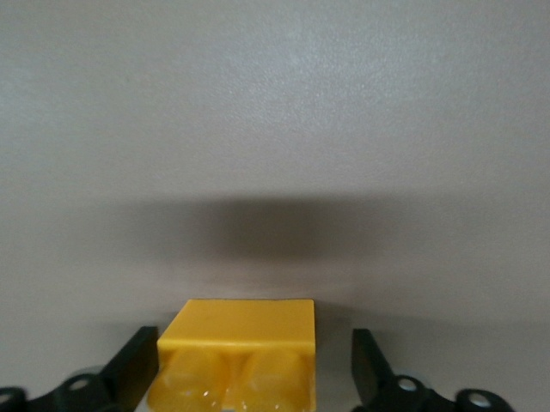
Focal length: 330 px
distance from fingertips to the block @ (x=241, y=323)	2.6 cm.
